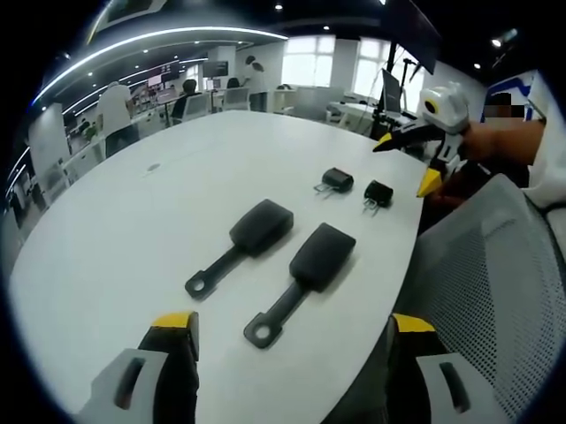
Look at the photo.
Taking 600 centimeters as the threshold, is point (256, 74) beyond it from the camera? No.
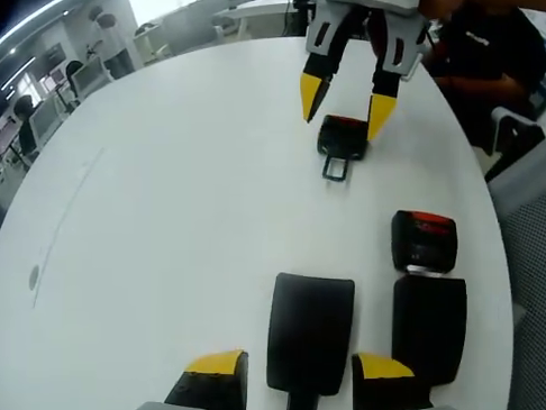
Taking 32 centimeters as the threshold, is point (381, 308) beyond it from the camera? No.
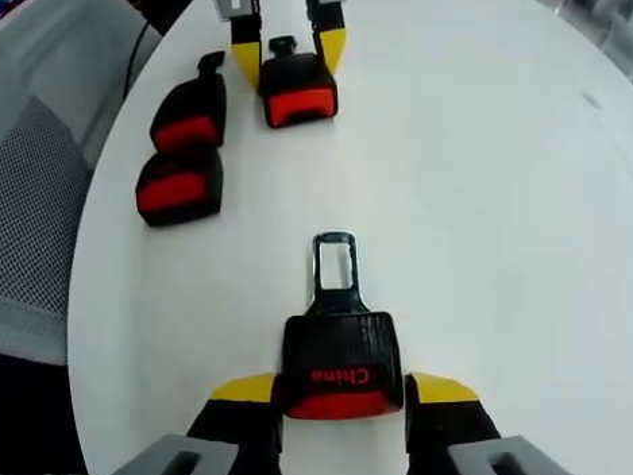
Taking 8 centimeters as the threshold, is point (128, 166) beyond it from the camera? Yes.
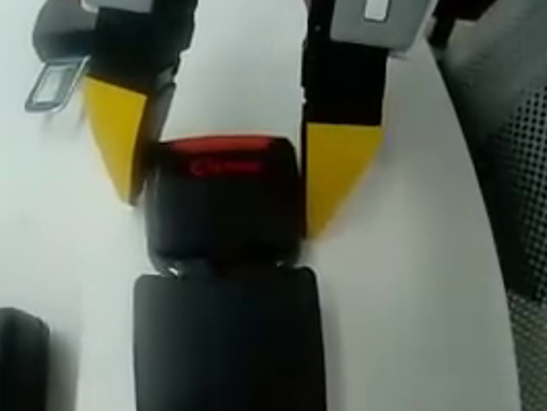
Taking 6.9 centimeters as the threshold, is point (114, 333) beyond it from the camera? Yes.
